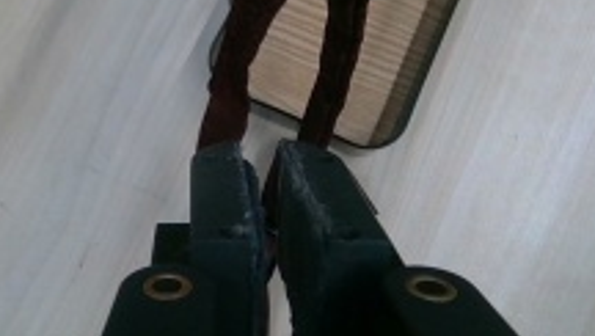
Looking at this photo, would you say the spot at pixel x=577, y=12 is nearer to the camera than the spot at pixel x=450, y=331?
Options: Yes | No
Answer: No
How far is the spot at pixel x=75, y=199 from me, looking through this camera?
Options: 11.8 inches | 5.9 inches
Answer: 11.8 inches
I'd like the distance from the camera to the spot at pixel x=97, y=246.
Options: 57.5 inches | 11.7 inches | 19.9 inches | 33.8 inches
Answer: 11.7 inches
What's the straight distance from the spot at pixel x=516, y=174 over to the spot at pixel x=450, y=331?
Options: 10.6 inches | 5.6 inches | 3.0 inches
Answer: 10.6 inches
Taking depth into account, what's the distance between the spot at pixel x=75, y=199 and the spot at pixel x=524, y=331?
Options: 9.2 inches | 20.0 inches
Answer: 9.2 inches
